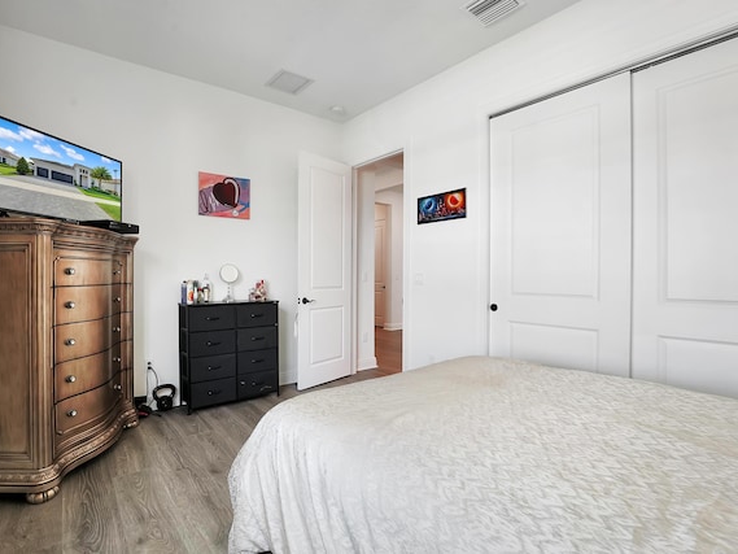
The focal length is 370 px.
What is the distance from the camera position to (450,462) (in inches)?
35.7

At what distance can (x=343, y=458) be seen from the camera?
40.7 inches

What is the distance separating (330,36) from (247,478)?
9.32 feet

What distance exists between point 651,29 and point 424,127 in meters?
1.71

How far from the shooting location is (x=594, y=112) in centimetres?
225

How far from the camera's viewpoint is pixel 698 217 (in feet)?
6.11

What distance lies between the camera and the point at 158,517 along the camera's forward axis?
5.90 ft

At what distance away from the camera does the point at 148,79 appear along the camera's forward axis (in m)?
3.25

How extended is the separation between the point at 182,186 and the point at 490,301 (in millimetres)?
2854

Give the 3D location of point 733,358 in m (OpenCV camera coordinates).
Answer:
(1.79, 0.40, 1.76)

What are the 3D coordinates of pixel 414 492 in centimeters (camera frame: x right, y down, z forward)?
(11, 50, 87)

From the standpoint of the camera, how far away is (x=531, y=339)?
2549mm

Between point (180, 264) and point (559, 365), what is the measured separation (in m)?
3.17

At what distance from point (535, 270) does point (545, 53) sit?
1.46 metres

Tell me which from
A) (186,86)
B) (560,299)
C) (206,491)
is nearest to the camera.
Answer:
(206,491)

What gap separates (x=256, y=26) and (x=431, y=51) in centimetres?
129

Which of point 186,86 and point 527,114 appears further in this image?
point 186,86

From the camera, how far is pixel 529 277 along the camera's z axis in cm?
257

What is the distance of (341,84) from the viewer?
3464mm

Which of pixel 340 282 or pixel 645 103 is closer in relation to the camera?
pixel 645 103

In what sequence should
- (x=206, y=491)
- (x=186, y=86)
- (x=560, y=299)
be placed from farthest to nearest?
(x=186, y=86), (x=560, y=299), (x=206, y=491)

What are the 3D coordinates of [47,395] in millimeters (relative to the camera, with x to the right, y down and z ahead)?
(-1661, 612, 2014)

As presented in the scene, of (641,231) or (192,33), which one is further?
(192,33)
